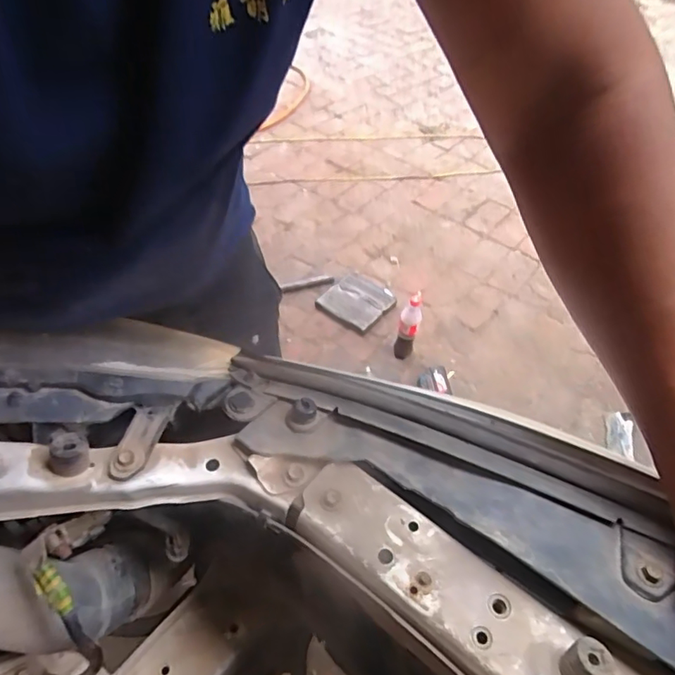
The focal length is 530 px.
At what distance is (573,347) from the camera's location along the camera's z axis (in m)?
1.595

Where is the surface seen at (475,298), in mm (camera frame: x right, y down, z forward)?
(470, -133, 1814)

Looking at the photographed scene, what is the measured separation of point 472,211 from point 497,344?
25.00 inches

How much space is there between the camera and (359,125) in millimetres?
2464

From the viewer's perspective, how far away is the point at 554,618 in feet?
1.024

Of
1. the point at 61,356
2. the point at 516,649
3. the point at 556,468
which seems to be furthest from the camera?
the point at 61,356

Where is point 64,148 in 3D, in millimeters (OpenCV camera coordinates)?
(-129, -89, 251)

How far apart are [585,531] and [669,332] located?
13.3 centimetres

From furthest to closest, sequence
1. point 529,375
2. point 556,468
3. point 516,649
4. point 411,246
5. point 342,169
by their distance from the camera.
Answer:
point 342,169
point 411,246
point 529,375
point 556,468
point 516,649

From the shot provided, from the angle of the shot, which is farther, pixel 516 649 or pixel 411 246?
pixel 411 246

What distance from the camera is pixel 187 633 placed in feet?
1.616

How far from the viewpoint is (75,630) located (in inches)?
13.14

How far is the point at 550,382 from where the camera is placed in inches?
63.43

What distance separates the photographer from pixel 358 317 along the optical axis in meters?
1.694

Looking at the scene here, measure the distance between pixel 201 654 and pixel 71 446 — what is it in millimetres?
263

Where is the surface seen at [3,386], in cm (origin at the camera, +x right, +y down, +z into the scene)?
(-23.2, 3.4, 36.9)

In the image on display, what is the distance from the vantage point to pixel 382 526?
346 millimetres

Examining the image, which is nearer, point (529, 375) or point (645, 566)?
point (645, 566)

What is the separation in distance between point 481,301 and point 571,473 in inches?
59.25

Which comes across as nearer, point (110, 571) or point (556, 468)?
point (556, 468)

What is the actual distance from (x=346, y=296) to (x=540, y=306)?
62.7cm

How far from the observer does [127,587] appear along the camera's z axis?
431 millimetres

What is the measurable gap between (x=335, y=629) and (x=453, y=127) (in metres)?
2.361
